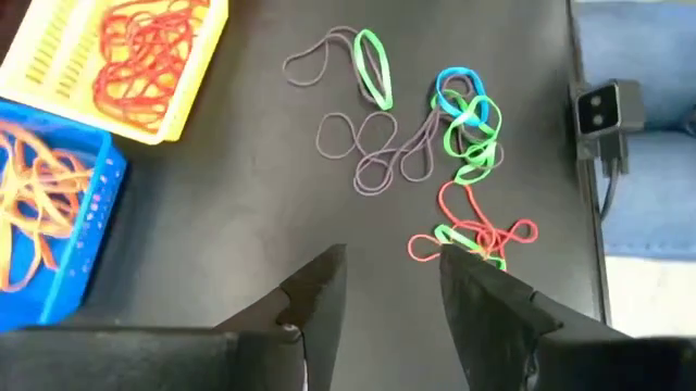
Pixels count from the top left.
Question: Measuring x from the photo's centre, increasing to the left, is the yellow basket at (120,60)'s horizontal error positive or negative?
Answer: Positive.

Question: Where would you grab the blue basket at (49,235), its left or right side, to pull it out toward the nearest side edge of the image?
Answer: Left.

